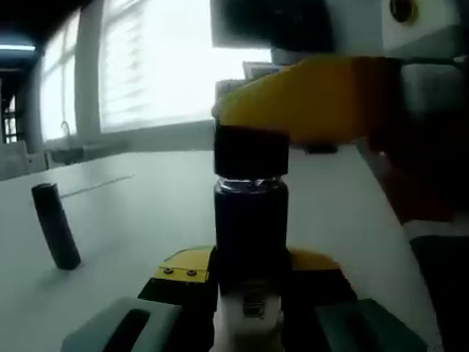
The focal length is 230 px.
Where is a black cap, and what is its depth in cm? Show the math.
Pixel: (247, 153)
Opposite edges: (214, 151), (287, 154)
Size in the image = √((287 − 214)² + (154 − 151)²) = 73 px
Physical size ≈ 2.8 cm
Distance from the camera = focal length × physical size / size in the image = 230 × 2.8 / 73 = 8.8 cm
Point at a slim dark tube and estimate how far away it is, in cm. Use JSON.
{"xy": [57, 234], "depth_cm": 14.0}
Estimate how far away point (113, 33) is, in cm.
179.9
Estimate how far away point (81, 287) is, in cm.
12.3
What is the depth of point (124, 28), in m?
1.723
